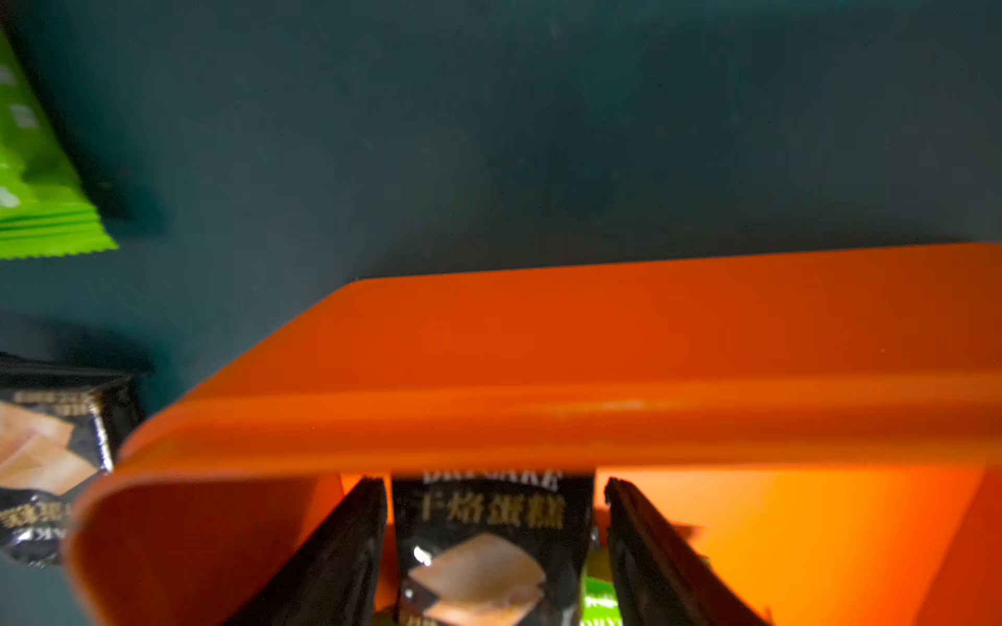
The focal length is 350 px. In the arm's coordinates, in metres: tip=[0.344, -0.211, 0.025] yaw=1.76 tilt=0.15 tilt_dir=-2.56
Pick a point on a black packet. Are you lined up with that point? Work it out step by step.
Black packet: pixel (492, 531)
Going straight down, the gripper lands at: (500, 469)
Error right in the image ≈ 0.000 m
Error up in the image ≈ 0.020 m (as if seen from straight overhead; perspective puts the point's pixel below the landing spot)
Image right, in the arm's axes = (cos(yaw), sin(yaw)) = (cos(1.76), sin(1.76)) = (-0.188, 0.982)
Image up, in the arm's axes = (-sin(yaw), cos(yaw)) = (-0.982, -0.188)
Move = error right × image right + error up × image up = 0.000 × (-0.188, 0.982) + 0.020 × (-0.982, -0.188) = (-0.020, -0.004) m
New position = tip + move = (0.344, -0.211) + (-0.020, -0.004) = (0.324, -0.215) m
Distance to move = √((-0.020)² + (-0.004)²) = 0.02040 m
Lined up (within 0.02 m)? 0.02040 ≥ 0.02, so no
